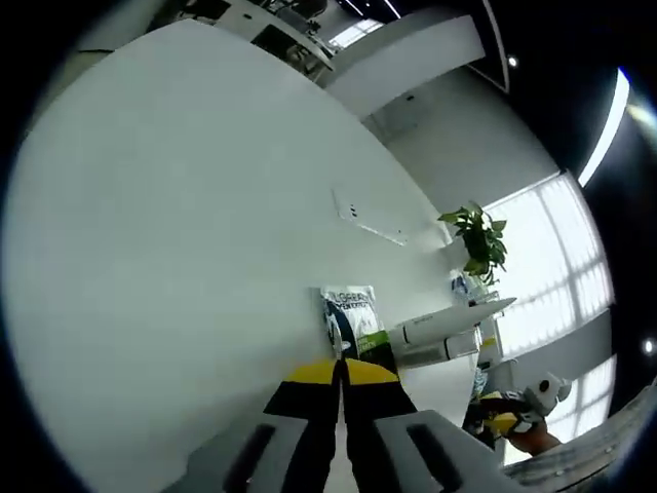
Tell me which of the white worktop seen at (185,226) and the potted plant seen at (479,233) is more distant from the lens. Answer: The potted plant.
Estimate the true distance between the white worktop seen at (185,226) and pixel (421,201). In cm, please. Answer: 111.6 cm.
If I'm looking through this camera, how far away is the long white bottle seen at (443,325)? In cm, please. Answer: 22.9 cm.
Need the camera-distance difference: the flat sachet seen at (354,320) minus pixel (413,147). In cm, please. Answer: -226.4 cm.
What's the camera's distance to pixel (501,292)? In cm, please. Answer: 183.6 cm.
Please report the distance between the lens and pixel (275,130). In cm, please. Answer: 27.4 cm.
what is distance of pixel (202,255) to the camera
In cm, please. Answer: 13.9 cm.
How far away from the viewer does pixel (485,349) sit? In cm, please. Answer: 179.7 cm.
